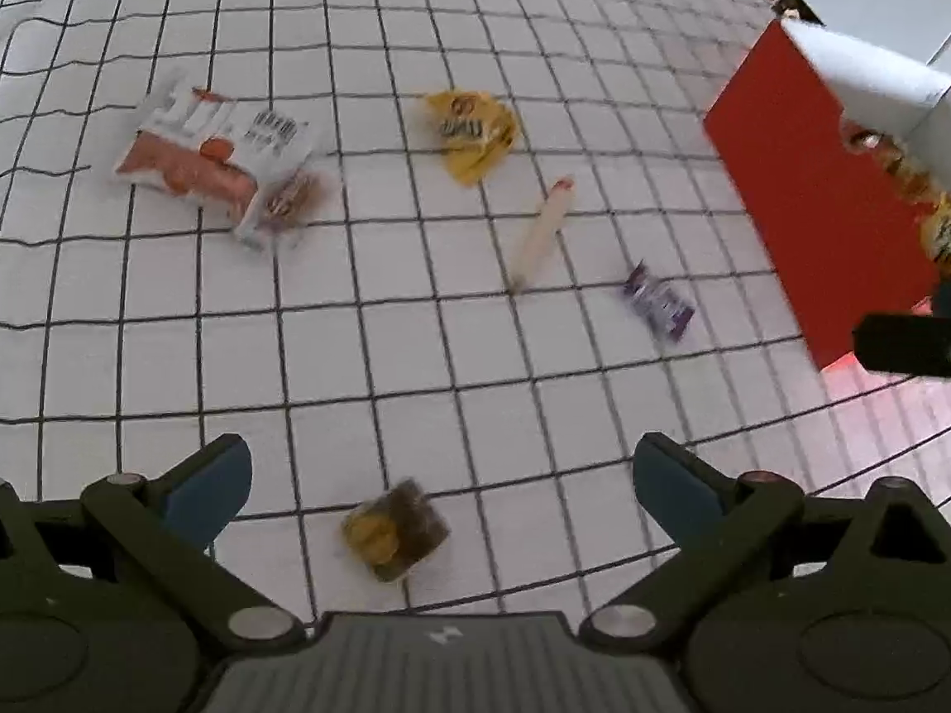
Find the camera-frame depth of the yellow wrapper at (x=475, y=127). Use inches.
12.9in
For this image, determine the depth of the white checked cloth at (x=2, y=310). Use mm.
243mm
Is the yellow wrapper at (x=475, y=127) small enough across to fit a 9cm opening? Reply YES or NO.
YES
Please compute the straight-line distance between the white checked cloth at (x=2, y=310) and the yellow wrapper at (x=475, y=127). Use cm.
26.3cm
